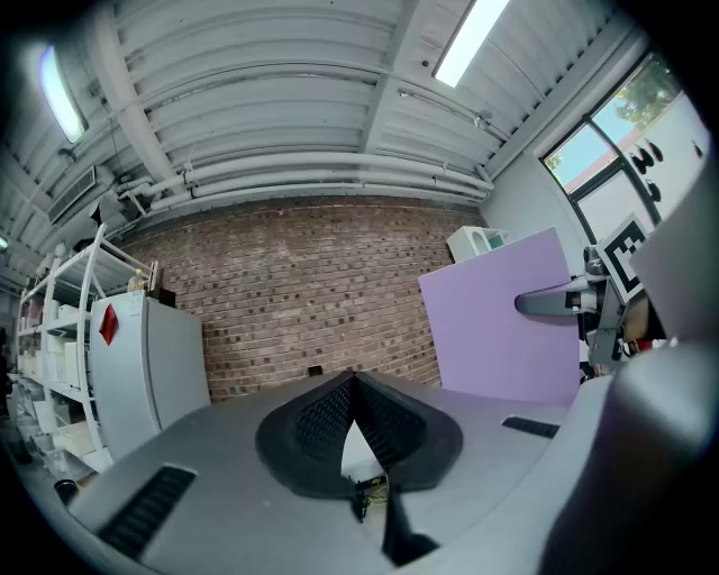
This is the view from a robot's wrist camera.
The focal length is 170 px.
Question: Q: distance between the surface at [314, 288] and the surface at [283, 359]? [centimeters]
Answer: 56 cm

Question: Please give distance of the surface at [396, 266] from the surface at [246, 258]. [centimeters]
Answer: 126 cm

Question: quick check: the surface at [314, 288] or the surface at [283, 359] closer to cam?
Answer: the surface at [283, 359]

